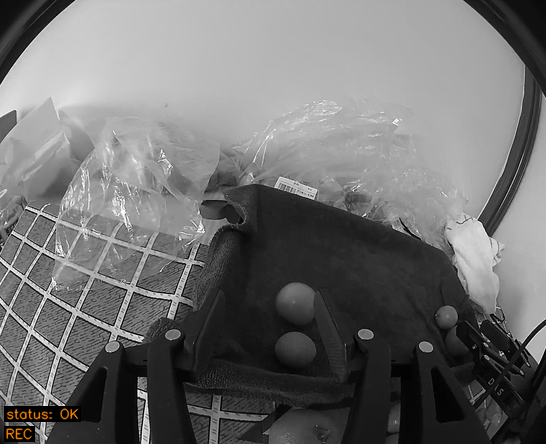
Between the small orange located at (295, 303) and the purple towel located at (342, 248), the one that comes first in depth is the small orange.
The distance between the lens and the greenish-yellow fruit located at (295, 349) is 120 millimetres.
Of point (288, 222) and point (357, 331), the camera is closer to point (357, 331).
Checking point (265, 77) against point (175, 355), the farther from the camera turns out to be point (265, 77).
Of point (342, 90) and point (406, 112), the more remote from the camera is point (342, 90).
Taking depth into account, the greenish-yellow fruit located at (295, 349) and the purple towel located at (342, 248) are 161 millimetres apart.
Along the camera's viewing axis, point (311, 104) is 277 millimetres out.
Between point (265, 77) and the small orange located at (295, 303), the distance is 330 millimetres.
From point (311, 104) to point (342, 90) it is 83 millimetres.
